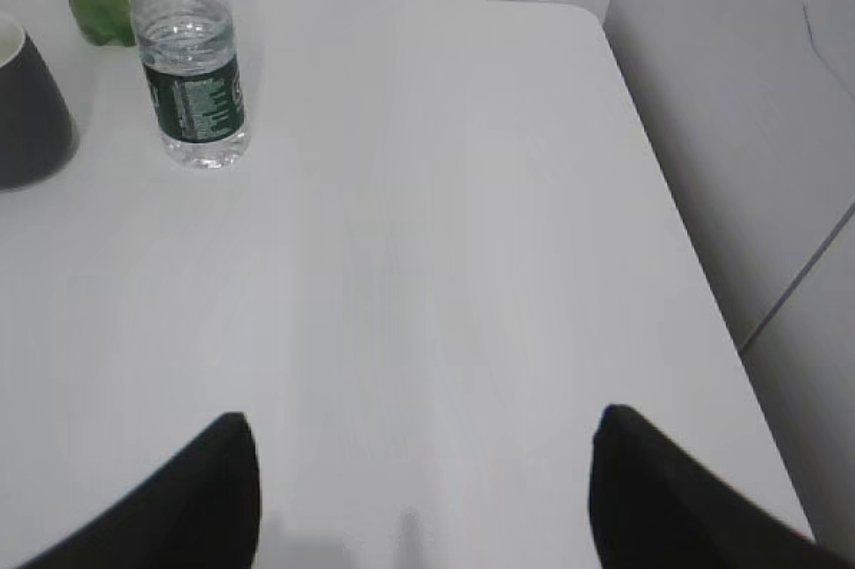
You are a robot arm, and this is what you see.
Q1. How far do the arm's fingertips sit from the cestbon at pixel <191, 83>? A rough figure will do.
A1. Approx. 366mm.

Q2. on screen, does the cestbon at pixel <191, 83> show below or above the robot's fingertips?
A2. Above.

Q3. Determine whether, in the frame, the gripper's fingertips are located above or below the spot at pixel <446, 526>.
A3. Above.

